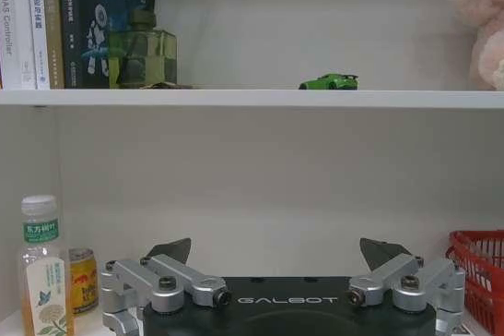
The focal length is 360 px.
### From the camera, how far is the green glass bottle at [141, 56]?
around 52.3 cm

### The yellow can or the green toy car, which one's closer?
the green toy car

